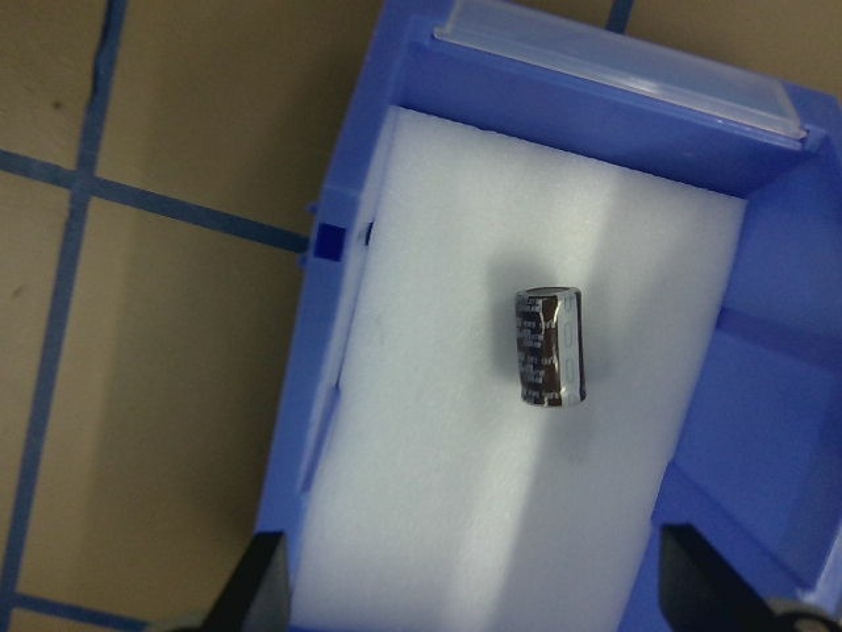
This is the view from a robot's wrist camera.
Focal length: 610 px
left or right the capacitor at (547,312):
right
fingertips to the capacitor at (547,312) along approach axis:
12.4 centimeters
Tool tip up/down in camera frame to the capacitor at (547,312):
up
